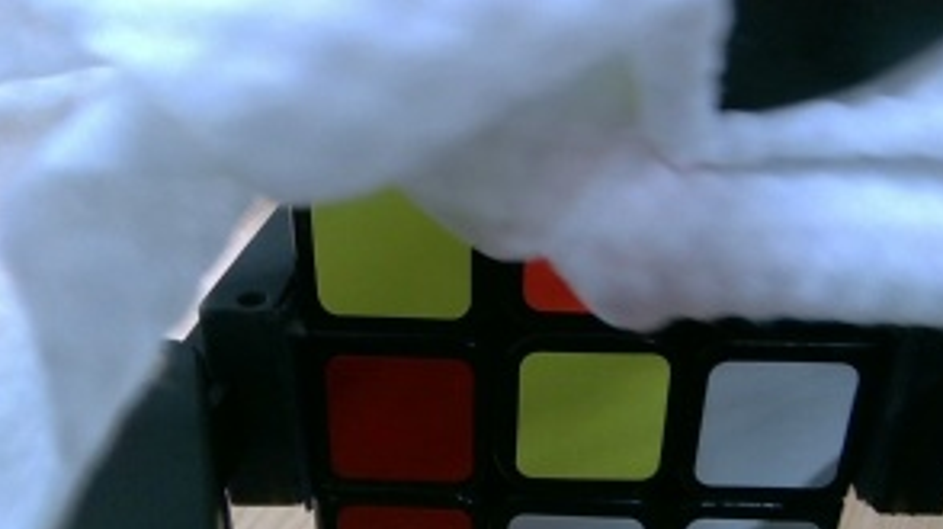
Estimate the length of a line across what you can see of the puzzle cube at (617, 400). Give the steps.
Real span ≈ 6.3 cm
Edge pixels: (299, 400), (867, 400)
Span in pixels = 867 - 299 = 568 px
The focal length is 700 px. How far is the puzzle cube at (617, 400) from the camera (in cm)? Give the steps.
Depth = focal length · real span / span in pixels = 700 · 6.3 / 568 = 7.8 cm
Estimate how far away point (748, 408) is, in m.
0.077
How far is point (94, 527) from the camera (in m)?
0.054
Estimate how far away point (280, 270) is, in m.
0.084
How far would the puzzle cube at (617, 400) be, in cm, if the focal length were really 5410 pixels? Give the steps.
Depth = focal length · real span / span in pixels = 5410 · 6.3 / 568 = 60.0 cm
